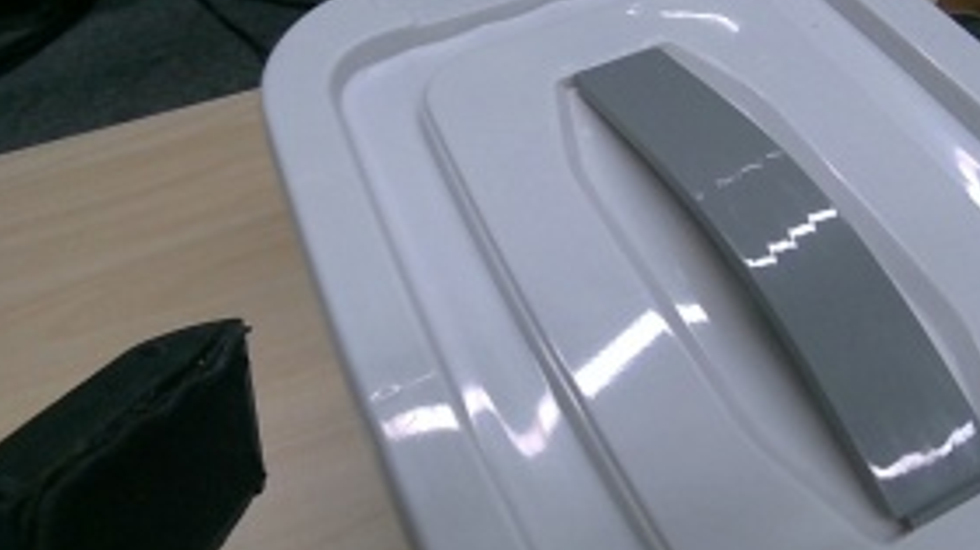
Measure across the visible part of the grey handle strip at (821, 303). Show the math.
True span ≈ 12.6 cm
Endpoints: (638, 52), (964, 499)
Span in the image = √((964 − 638)² + (499 − 52)²) = 553 px
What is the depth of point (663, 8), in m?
0.211
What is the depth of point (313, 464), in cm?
27.5
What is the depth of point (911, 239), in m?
0.172
